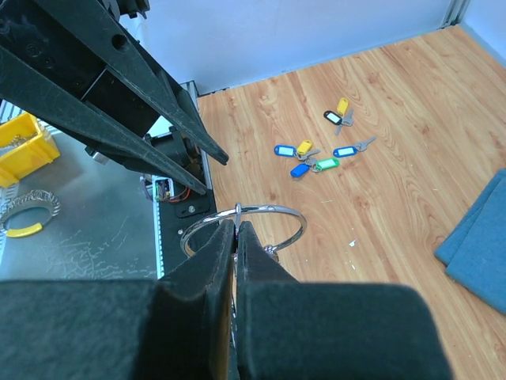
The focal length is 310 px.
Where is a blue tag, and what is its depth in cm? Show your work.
Location: (285, 150)
Endpoints: (274, 150), (296, 150)
Apparent span = 296 − 274 = 22 px
Actual span ≈ 4.6 cm
Depth = focal length × actual span / apparent span = 310 × 4.6 / 22 = 64.8 cm
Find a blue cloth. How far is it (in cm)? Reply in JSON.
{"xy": [473, 251], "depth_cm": 48.8}
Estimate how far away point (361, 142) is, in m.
0.651
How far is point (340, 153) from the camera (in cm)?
64.0
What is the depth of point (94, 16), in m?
0.151
